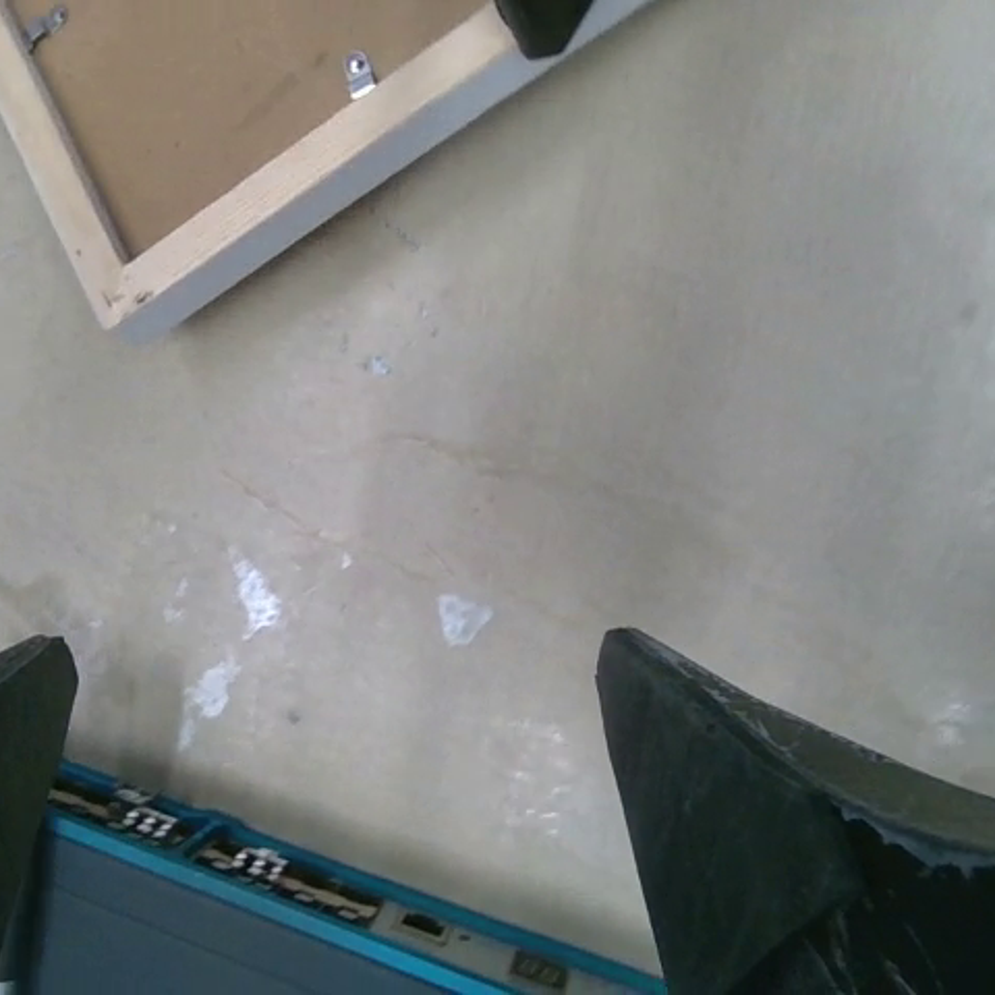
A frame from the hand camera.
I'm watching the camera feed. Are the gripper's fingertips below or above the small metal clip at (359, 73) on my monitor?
Below
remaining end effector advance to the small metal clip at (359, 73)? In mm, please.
Approx. 206 mm
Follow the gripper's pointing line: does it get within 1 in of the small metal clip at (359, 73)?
Yes
